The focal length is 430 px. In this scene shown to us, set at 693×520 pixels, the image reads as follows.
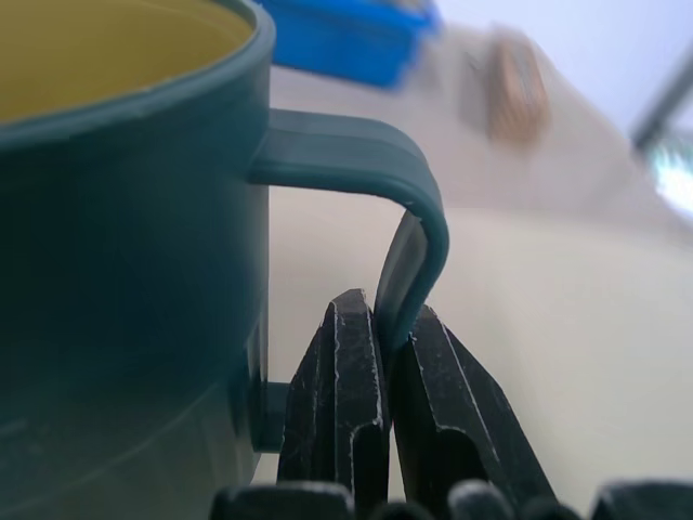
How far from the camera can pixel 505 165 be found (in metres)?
0.320

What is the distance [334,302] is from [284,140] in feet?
0.105

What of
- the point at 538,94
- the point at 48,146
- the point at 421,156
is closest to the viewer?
the point at 48,146

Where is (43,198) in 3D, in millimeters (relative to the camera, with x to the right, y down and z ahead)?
(-34, -7, 48)

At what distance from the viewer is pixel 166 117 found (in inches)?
1.98

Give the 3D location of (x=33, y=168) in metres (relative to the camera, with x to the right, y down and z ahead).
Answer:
(-0.033, -0.010, 0.045)

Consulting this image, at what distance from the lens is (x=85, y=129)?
4.5 centimetres

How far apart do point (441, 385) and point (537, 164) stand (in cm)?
31.7

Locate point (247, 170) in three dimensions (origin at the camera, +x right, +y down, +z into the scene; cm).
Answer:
(-1.3, -1.3, 6.1)

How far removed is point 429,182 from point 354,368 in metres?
0.030

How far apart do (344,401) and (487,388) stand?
2.2 centimetres

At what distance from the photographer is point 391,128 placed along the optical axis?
68mm

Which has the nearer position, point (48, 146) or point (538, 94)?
point (48, 146)

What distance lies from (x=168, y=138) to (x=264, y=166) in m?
0.013

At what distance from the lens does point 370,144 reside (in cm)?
6.2

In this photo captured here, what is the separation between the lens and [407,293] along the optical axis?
6.8 cm

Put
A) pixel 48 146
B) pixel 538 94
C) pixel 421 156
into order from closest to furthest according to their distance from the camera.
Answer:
pixel 48 146 < pixel 421 156 < pixel 538 94

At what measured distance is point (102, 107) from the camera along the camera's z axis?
47 mm

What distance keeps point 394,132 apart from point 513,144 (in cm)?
31.8

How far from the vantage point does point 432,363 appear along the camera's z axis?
0.067m

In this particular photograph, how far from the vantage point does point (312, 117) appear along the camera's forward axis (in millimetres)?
68

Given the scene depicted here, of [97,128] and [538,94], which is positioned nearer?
[97,128]

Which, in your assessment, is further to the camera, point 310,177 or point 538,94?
point 538,94
